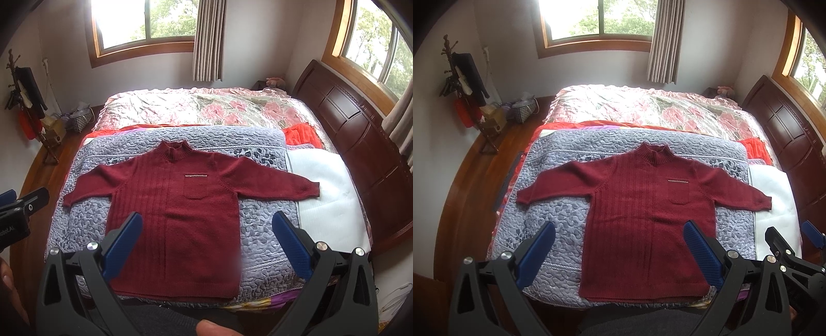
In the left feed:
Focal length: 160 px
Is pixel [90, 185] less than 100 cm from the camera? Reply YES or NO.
YES
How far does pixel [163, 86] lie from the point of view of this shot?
around 184 cm
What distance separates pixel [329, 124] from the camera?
around 101 cm
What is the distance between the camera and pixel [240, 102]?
around 131 cm
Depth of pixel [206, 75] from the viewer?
around 167 cm
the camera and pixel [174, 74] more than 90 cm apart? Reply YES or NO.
YES
